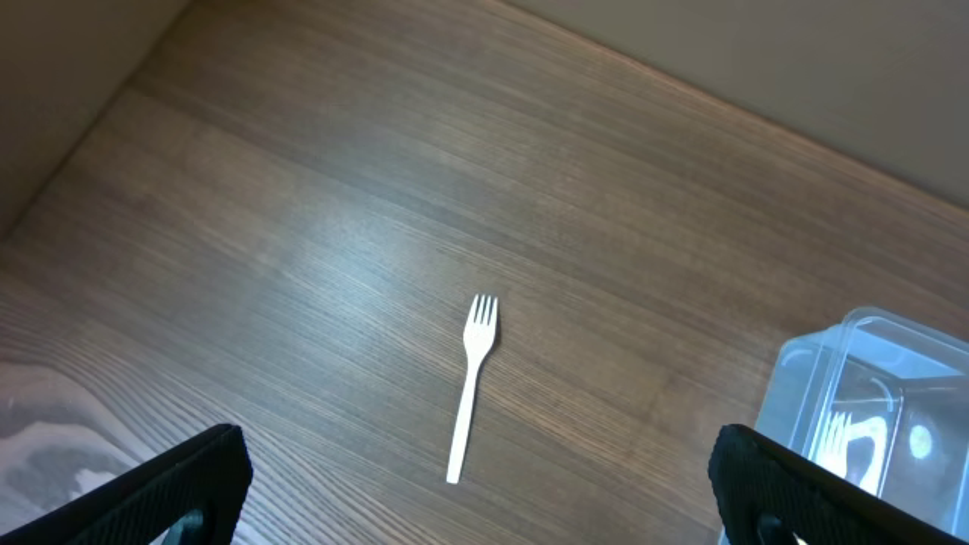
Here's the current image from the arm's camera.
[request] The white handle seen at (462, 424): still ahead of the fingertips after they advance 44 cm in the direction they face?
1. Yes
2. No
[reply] 2
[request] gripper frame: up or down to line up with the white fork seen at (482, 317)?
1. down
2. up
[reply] 1
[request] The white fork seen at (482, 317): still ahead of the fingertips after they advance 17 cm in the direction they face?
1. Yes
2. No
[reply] 1
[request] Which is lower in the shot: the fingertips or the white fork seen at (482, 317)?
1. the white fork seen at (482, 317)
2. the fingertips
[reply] 2
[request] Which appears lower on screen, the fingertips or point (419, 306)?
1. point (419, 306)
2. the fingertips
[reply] 2
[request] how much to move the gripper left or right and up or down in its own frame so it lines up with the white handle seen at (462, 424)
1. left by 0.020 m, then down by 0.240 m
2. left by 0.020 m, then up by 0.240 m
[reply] 1
